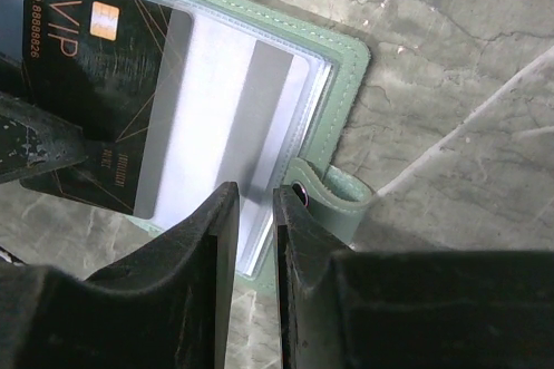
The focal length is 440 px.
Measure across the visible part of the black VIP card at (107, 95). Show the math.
Real size ≈ 4.7 cm
Edge pixels: (26, 80), (152, 104)
Apparent size = √((152 − 26)² + (104 − 80)²) = 128 px
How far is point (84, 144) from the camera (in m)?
0.160
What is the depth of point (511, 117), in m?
0.123
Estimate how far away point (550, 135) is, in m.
0.121
